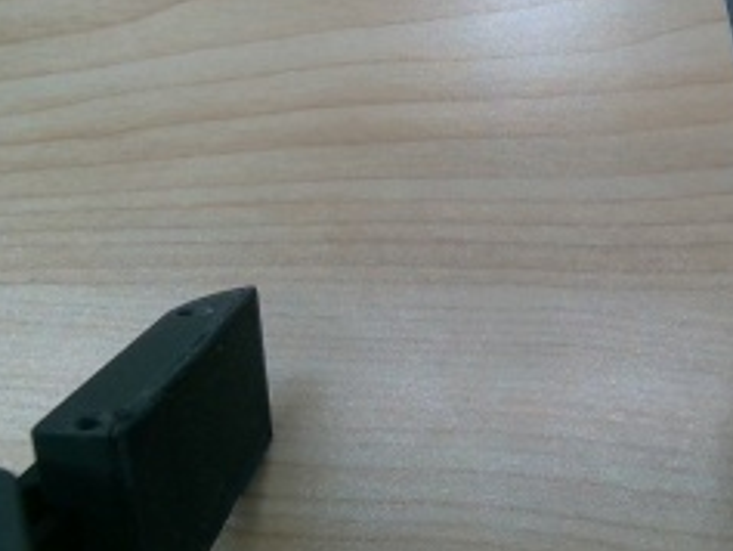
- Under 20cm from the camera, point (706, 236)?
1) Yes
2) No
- 1
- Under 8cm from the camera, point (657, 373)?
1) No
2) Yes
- 1
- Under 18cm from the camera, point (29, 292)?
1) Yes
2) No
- 1
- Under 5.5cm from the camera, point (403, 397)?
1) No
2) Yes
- 1
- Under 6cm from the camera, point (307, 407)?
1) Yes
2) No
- 2
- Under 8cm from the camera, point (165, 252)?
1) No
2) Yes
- 1
